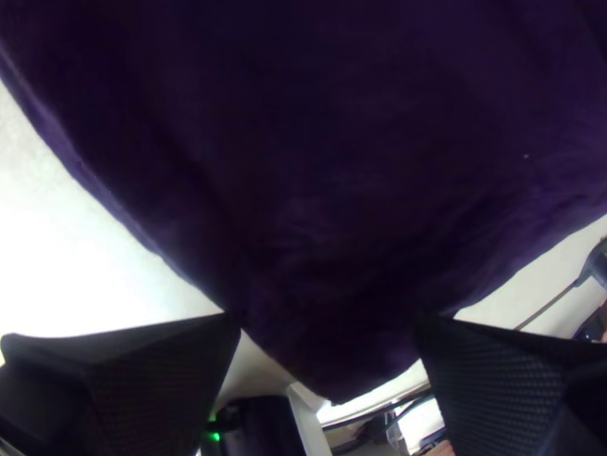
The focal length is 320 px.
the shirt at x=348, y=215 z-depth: 10.3 centimeters.
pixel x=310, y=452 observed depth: 13.8 centimeters.
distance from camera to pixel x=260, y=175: 9.0 centimeters.
